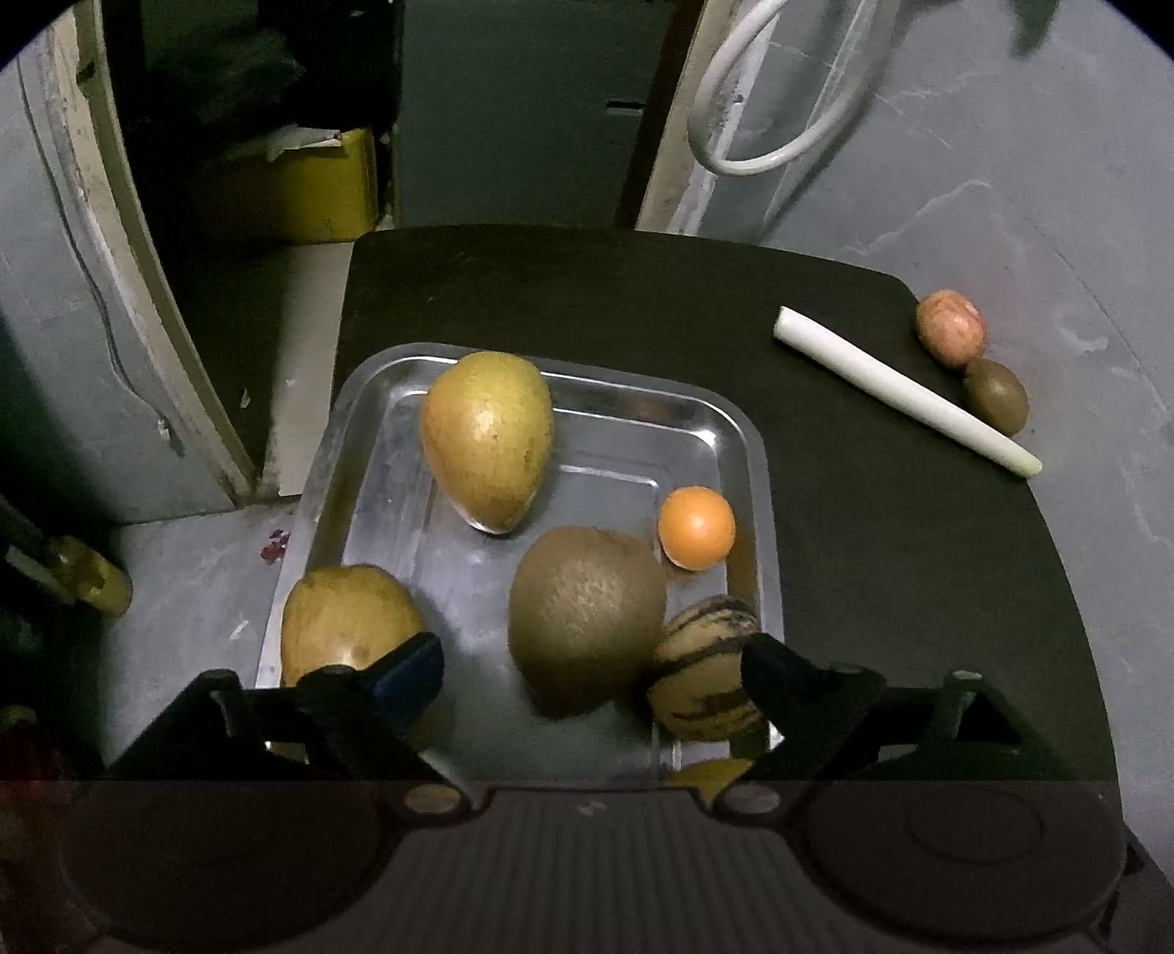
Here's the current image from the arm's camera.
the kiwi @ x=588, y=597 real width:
5.3 cm
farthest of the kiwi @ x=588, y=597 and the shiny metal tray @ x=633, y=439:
the shiny metal tray
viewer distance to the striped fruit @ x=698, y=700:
17.0 cm
